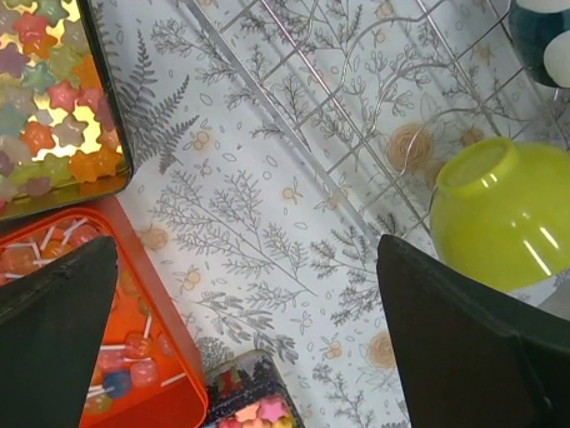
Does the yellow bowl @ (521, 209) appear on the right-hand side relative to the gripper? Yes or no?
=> Yes
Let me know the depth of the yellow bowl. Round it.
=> 11 in
